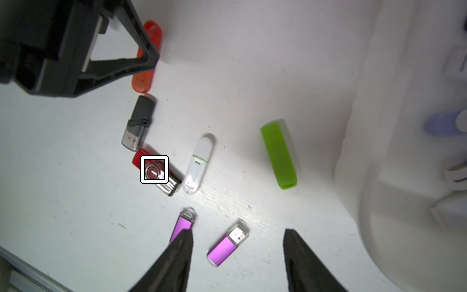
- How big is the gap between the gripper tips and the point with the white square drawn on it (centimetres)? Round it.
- 11 cm
